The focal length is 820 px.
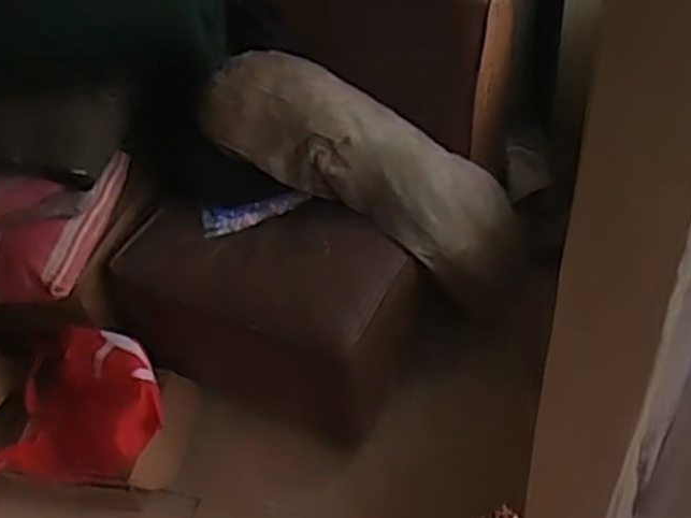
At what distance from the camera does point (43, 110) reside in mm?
1554

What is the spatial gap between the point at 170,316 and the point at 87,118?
0.41 meters

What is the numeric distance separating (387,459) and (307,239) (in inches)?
17.31

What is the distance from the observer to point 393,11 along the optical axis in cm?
163.9

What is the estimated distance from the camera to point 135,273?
160.5 centimetres

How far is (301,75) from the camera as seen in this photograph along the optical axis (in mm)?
1503

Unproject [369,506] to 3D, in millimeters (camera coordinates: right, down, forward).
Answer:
(44, 460, 1525)

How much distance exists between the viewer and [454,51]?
1595 mm

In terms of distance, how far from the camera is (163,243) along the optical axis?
63.51 inches

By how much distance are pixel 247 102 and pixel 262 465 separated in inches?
26.89

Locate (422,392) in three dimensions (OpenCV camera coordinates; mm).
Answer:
(147, 254, 1554)

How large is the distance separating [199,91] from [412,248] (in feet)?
1.63

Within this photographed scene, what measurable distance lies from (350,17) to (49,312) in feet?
2.75

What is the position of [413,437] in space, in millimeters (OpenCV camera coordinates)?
(128, 339, 1550)

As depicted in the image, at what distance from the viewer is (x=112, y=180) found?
5.355ft

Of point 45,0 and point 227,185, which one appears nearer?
point 45,0

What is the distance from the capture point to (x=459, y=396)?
5.137 feet

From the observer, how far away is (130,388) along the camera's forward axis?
1469 mm

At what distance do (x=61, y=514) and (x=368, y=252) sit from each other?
767mm
